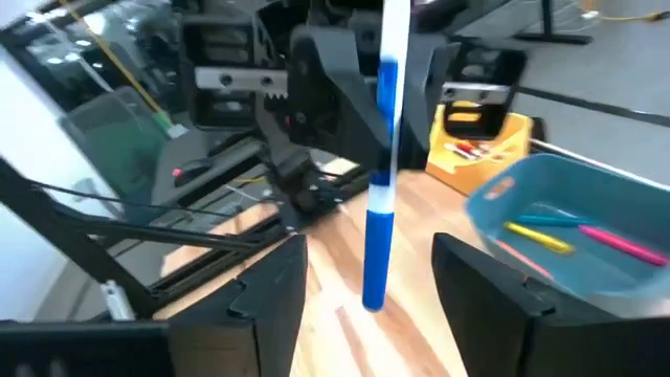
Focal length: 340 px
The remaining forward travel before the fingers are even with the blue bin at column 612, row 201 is 26.9 cm.
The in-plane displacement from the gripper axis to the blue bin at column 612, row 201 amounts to 30.8 cm to the right and 9.7 cm down.
